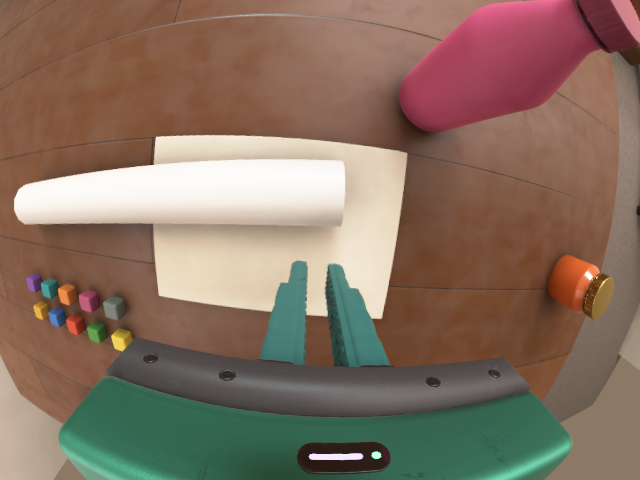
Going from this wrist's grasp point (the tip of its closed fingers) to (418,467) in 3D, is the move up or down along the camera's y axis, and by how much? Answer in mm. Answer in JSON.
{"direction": "down", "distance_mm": 18}

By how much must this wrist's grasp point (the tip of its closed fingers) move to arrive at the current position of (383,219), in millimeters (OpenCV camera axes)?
(65, -49, 55)

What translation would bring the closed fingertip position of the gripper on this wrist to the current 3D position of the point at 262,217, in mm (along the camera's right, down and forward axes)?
(-42, -46, 1)

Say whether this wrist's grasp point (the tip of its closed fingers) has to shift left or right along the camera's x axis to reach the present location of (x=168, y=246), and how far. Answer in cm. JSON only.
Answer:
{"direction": "left", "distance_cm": 16.1}

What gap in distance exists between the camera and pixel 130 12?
7.54 inches

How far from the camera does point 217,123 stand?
0.24m

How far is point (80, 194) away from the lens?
19.1 cm

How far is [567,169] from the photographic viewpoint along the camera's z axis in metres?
0.26

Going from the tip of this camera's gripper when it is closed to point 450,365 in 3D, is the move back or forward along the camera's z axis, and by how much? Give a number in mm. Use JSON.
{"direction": "back", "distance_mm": 132}

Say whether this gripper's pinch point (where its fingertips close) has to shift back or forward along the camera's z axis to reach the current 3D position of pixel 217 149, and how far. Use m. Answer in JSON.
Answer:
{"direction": "forward", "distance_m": 0.034}

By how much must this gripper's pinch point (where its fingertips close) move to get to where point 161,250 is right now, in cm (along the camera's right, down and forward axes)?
(-17.1, -1.7, 5.6)

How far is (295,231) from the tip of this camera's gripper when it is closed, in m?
0.07

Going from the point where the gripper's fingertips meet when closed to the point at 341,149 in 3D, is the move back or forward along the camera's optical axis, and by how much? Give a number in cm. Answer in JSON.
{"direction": "forward", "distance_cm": 3.8}

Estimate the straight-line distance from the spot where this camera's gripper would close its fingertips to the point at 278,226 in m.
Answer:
0.08

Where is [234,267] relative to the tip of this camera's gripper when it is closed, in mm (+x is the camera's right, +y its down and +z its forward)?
(-85, 0, 63)

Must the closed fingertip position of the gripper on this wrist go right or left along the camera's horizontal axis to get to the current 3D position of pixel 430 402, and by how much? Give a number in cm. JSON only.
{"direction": "right", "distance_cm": 3.2}

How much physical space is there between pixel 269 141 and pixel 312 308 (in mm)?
175

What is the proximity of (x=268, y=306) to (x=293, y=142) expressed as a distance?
0.557 ft

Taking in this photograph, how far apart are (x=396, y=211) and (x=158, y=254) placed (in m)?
0.26

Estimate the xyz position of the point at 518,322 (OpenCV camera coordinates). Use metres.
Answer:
(0.287, 0.119, 0.306)
